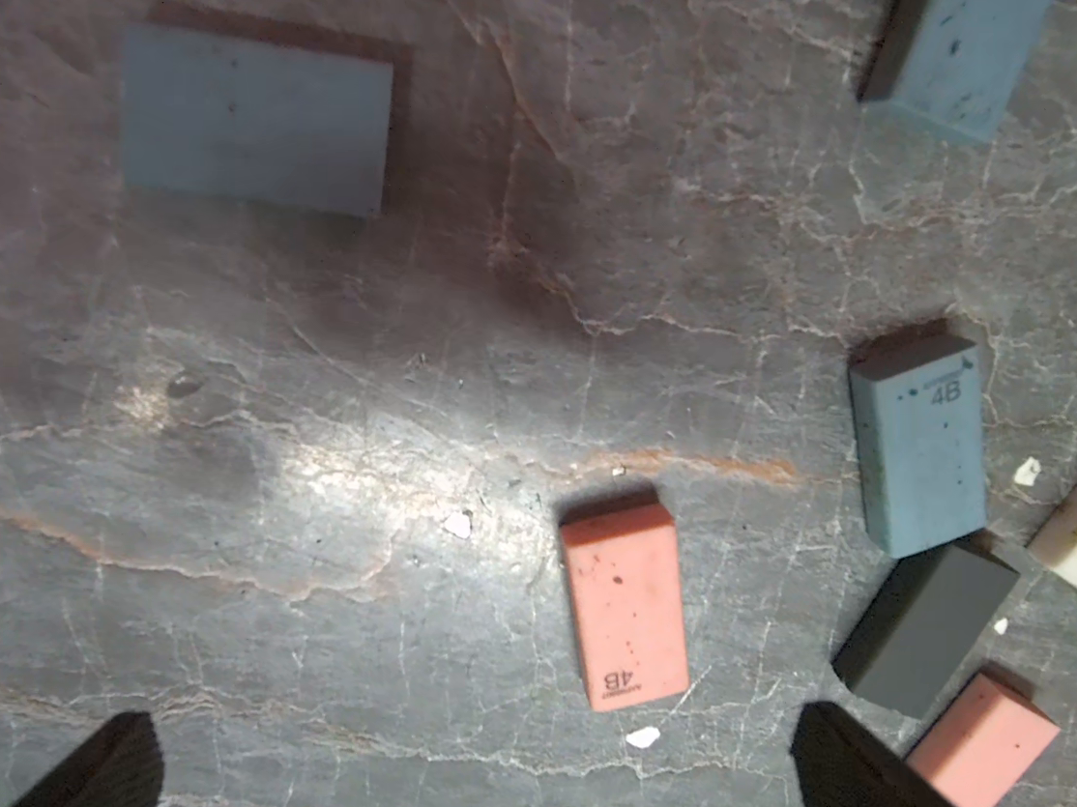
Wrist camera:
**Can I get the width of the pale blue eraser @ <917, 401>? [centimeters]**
2.7 cm.

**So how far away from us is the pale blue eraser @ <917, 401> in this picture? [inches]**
5.6 in.

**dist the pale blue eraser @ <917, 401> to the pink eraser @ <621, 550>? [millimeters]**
72 mm.

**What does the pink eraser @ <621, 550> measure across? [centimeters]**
2.5 cm.

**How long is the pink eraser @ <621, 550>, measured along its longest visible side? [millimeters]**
46 mm.

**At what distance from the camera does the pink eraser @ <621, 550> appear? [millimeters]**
145 mm.

